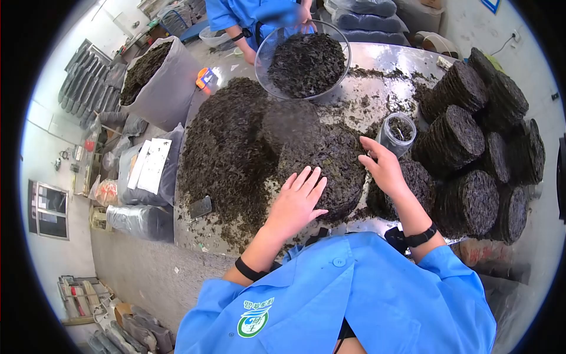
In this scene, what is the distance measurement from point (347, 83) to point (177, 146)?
99.4 cm

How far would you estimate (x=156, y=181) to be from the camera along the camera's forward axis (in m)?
0.760

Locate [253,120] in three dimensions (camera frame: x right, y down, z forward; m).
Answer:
(-0.198, -0.264, 0.803)

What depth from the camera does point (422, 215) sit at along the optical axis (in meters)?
0.279

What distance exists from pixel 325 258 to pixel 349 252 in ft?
0.144

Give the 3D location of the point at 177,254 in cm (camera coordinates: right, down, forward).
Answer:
(-125.0, 82.0, 148.9)

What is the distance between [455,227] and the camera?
1.322 feet

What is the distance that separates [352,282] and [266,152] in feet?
2.108

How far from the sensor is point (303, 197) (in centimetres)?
34.8

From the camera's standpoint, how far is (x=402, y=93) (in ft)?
2.347

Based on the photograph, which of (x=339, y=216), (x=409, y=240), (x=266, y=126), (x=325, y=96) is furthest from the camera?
(x=325, y=96)

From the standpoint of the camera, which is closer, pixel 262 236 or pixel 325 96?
pixel 262 236

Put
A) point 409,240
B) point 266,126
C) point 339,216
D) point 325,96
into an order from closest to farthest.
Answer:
point 409,240, point 339,216, point 266,126, point 325,96

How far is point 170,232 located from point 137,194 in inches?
13.55

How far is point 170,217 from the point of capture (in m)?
0.858

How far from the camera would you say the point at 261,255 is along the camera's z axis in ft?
1.056

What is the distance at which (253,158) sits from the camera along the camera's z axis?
0.736 meters

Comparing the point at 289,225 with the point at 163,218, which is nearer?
the point at 289,225

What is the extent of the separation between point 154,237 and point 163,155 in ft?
1.490

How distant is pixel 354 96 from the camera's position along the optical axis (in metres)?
0.756

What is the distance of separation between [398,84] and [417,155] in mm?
417

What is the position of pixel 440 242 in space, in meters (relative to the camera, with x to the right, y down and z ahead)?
(0.282, 0.126, 0.251)
